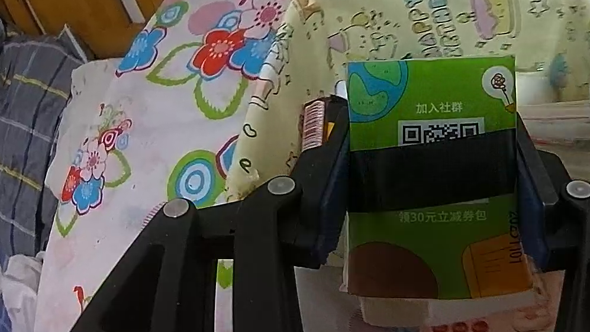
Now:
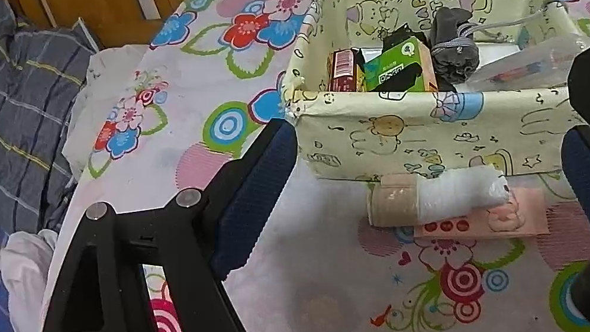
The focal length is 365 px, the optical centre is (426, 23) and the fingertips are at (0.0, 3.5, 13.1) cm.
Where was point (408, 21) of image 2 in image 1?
[410, 50]
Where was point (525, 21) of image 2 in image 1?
[562, 48]
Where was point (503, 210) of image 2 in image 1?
[532, 307]
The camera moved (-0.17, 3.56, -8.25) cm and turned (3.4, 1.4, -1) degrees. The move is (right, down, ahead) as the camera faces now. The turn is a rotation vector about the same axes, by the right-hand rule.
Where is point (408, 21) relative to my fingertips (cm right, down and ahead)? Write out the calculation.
Match in image 1: (410, 50)
Lens distortion: small
With the camera's turn undone = (410, 50) rotated by (-3.4, -1.4, 1) degrees = (400, 72)
Parallax in y = 72 - 21 = 51 px
Pixels from centre = 72 - 23 = 49 px
Depth = (focal length * move down - pixels from centre * move ahead) / parallax = (365 * 3.56 - 49 * (-8.25)) / 51 = (1299.4 - (-404.25)) / 51 = 1703.65 / 51 = 33.4 cm
Right of the camera = (x - centre x) * depth / focal length = (408 - 426) * 33.4 / 365 = -1.6 cm
Down from the camera = (y - centre y) * depth / focal length = (21 - 23) * 33.4 / 365 = -0.2 cm
Offset = (right, down, depth) - fingertips = (-1.6, -0.2, 33.4) - (0.0, 3.5, 13.1) = (-1.6, -3.7, 20.3) cm
If I closed now, would that point be between the fingertips? no
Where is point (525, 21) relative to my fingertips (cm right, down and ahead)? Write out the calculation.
Match in image 1: (562, 48)
Lens distortion: small
With the camera's turn undone = (562, 48) rotated by (-3.4, -1.4, 1) degrees = (552, 72)
Parallax in y = 72 - 21 = 51 px
Pixels from centre = 72 - 23 = 49 px
Depth = (focal length * move down - pixels from centre * move ahead) / parallax = (365 * 3.56 - 49 * (-8.25)) / 51 = (1299.4 - (-404.25)) / 51 = 1703.65 / 51 = 33.4 cm
Right of the camera: about 9.2 cm
Down from the camera: about -0.3 cm
Offset = (right, down, depth) - fingertips = (9.2, -0.3, 33.4) - (0.0, 3.5, 13.1) = (9.2, -3.8, 20.3) cm
If I closed now, would that point be between the fingertips? no
